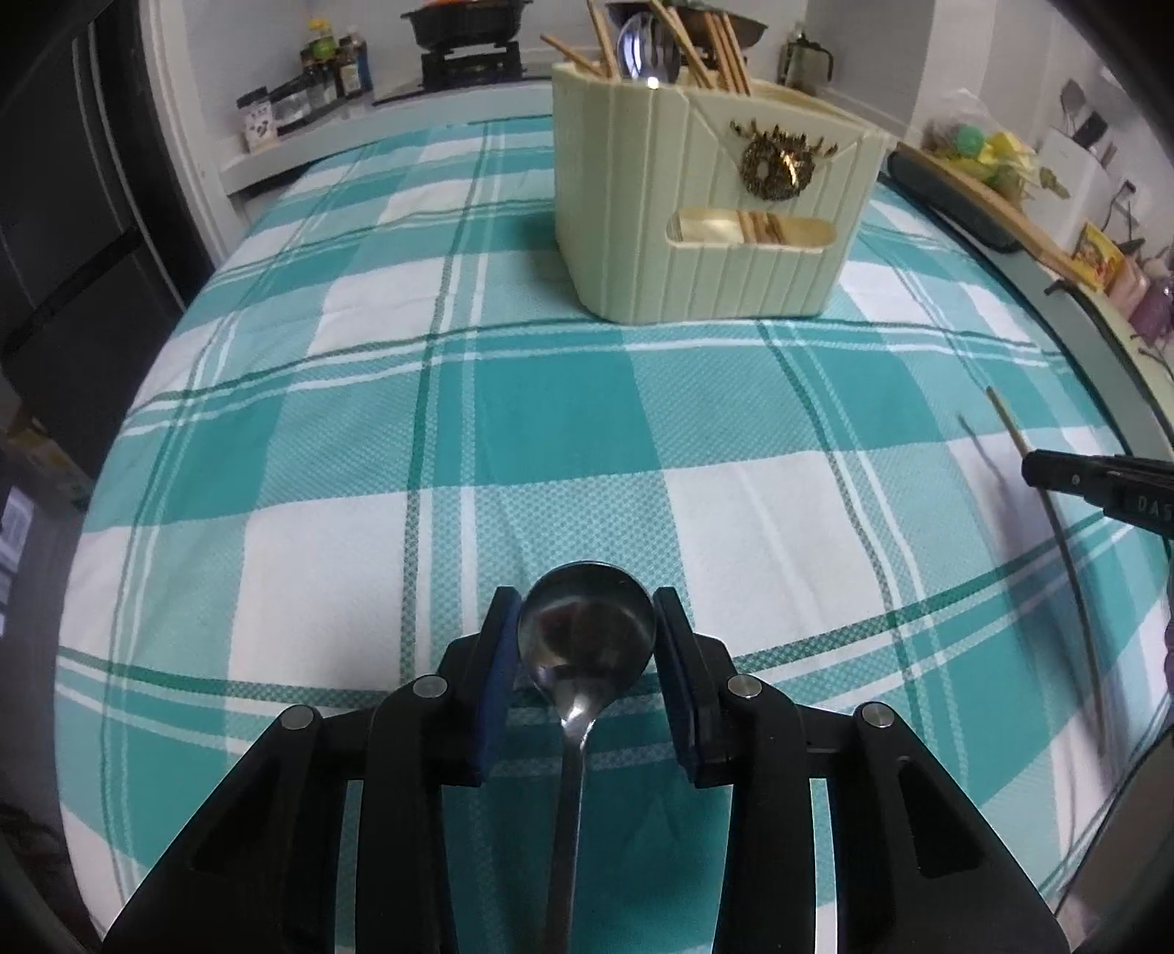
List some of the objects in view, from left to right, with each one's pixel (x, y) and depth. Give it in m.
teal checkered tablecloth: [395, 404], 0.190 m
cream utensil holder: [657, 221], 0.169 m

